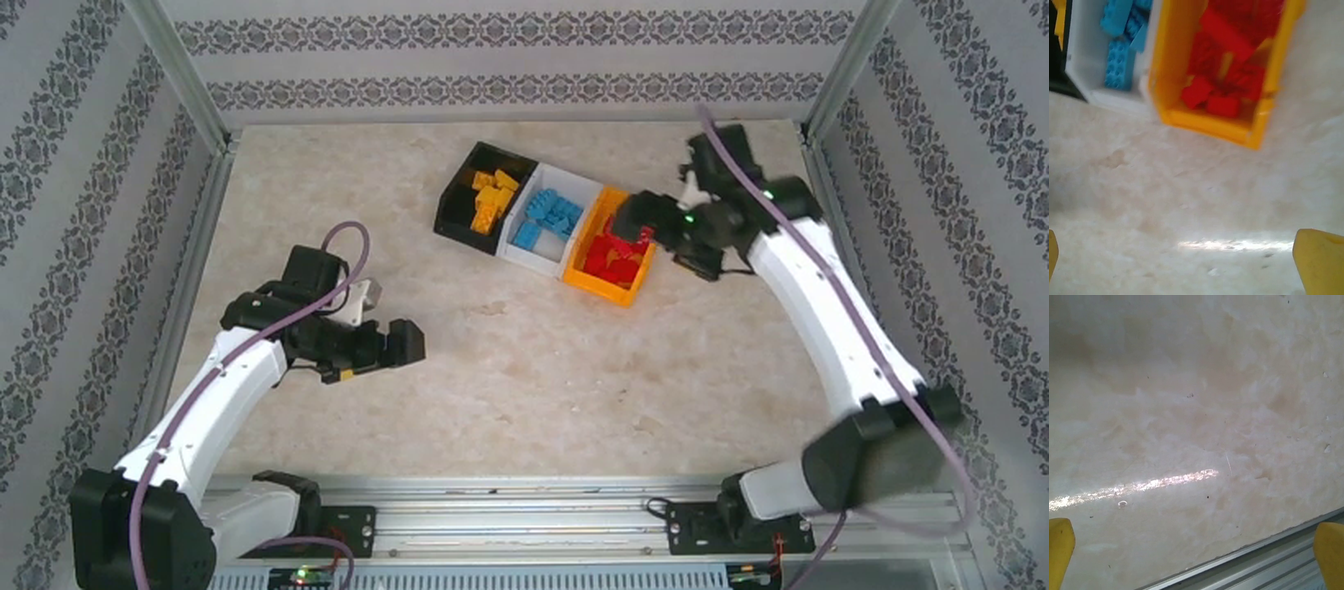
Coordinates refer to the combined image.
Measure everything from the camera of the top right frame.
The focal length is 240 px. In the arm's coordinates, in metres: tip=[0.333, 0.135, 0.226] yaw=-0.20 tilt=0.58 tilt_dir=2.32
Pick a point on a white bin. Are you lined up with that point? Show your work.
White bin: pixel (1084, 55)
Going straight down, the gripper lands at: (1259, 159)
Error right in the picture ≈ -0.205 m
Error up in the picture ≈ 0.127 m
Picture right, in the arm's axes = (cos(yaw), sin(yaw)) = (cos(-0.20), sin(-0.20)) = (0.980, -0.199)
Picture up, in the arm's axes = (-sin(yaw), cos(yaw)) = (0.199, 0.980)
Move = error right × picture right + error up × picture up = -0.205 × (0.980, -0.199) + 0.127 × (0.199, 0.980) = (-0.176, 0.165) m
New position = tip + move = (0.333, 0.135) + (-0.176, 0.165) = (0.157, 0.300) m
Distance to move = √((-0.176)² + 0.165²) = 0.241 m
Lined up (within 0.02 m)? 0.241 ≥ 0.02, so no
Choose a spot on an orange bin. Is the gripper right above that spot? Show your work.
Orange bin: pixel (1169, 86)
Going straight down, the gripper lands at: (1259, 159)
Error right in the picture ≈ -0.091 m
Error up in the picture ≈ 0.083 m
Picture right, in the arm's axes = (cos(yaw), sin(yaw)) = (cos(-0.20), sin(-0.20)) = (0.980, -0.199)
Picture up, in the arm's axes = (-sin(yaw), cos(yaw)) = (0.199, 0.980)
Move = error right × picture right + error up × picture up = -0.091 × (0.980, -0.199) + 0.083 × (0.199, 0.980) = (-0.073, 0.099) m
New position = tip + move = (0.333, 0.135) + (-0.073, 0.099) = (0.260, 0.234) m
Distance to move = √((-0.073)² + 0.099²) = 0.123 m
Lined up (within 0.02 m)? 0.123 ≥ 0.02, so no
